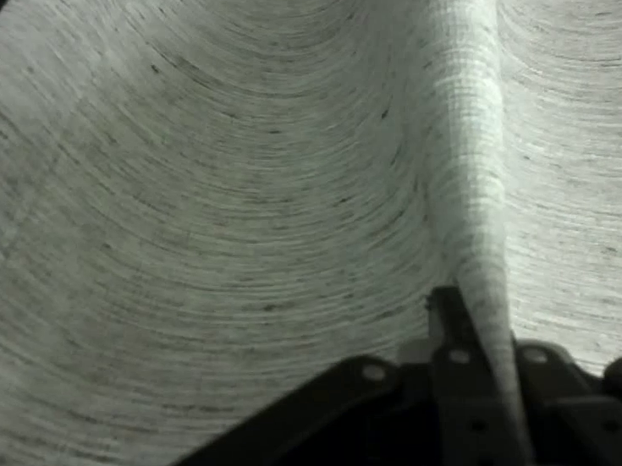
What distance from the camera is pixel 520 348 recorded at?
5.03 inches

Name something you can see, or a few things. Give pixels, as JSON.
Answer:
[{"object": "curtain", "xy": [468, 156]}]

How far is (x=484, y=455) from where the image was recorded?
88mm

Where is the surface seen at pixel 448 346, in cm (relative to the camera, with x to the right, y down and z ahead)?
(2.9, 2.4, 13.0)

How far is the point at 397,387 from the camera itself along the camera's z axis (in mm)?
119

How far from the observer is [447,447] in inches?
3.56

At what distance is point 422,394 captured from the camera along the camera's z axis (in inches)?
4.74

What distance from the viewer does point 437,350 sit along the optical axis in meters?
0.129

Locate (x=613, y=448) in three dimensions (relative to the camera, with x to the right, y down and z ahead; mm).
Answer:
(45, 32, 89)

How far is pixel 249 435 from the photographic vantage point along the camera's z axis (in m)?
0.102

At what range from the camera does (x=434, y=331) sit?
0.145m
